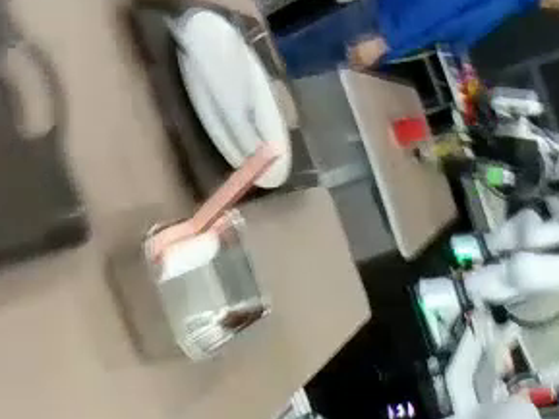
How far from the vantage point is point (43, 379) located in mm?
491

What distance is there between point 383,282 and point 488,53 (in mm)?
2980

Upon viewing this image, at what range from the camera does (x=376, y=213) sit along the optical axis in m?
2.159

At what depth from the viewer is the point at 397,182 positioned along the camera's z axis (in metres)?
2.217

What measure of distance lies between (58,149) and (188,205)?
7.99 inches

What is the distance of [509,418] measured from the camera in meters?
0.953

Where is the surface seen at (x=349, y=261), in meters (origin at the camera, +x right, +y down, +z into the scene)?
(0.119, 0.089, 1.197)

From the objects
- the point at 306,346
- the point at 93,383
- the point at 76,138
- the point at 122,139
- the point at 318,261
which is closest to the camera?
the point at 93,383

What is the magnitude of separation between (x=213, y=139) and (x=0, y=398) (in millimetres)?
463

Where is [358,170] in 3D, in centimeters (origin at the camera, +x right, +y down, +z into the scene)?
(23.4, -11.7, 207.2)

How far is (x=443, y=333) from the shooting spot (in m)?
2.142

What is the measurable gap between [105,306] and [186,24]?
43.3 centimetres

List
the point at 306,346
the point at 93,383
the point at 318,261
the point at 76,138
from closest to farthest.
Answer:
the point at 93,383 → the point at 76,138 → the point at 306,346 → the point at 318,261

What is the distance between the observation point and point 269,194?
956 mm

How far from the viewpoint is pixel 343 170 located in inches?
82.14

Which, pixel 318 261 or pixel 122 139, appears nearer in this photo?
pixel 122 139

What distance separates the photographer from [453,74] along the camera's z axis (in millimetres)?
4348

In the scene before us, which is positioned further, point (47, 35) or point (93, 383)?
point (47, 35)

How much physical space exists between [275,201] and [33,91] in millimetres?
460

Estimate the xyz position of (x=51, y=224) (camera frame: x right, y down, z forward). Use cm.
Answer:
(-18.7, 1.0, 55.7)

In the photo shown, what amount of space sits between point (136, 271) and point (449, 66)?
13.261ft

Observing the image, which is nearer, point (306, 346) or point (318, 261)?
point (306, 346)

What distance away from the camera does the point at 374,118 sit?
7.241 ft
